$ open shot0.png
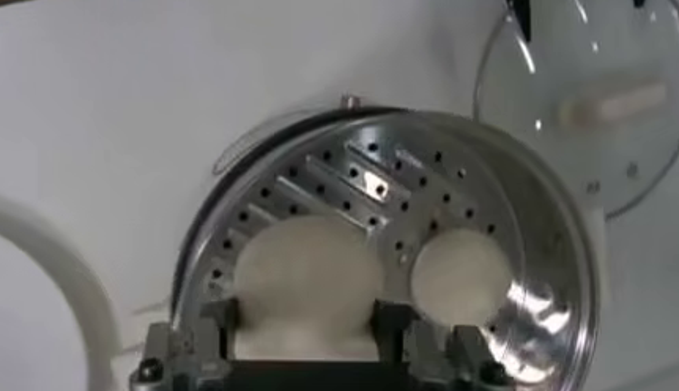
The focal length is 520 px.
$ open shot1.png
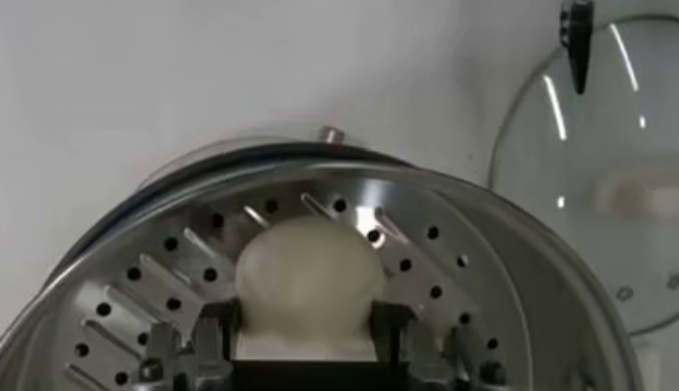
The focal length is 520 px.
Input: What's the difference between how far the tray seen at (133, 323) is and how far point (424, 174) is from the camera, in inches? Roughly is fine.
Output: 2
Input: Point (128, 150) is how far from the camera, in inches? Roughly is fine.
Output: 15
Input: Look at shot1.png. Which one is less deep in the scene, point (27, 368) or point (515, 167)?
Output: point (27, 368)
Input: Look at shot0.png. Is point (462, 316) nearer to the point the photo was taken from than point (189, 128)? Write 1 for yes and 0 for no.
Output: 1
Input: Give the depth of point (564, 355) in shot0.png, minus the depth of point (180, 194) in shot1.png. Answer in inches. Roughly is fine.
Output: 8
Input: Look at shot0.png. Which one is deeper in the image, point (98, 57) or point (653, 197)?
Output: point (653, 197)
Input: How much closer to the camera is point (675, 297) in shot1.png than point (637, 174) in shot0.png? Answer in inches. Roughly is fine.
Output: 5
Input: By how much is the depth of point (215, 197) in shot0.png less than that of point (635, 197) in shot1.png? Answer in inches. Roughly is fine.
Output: 4
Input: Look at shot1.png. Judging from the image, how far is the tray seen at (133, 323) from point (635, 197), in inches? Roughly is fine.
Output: 16
